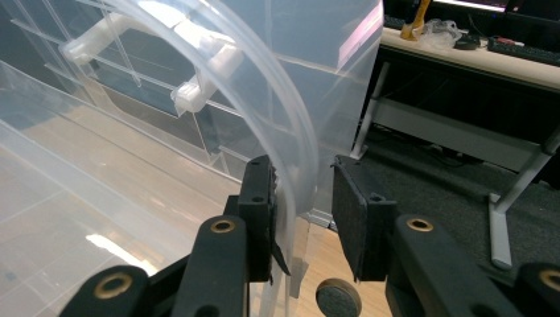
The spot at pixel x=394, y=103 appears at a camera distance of 1.48 m.
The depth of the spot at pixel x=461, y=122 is 1.38 m.
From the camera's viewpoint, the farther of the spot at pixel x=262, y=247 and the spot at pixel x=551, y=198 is the spot at pixel x=551, y=198.
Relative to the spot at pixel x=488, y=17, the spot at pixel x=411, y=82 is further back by 0.48 m.
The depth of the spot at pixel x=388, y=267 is 0.08 m.
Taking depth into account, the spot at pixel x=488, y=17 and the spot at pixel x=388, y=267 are 1.45 m apart.
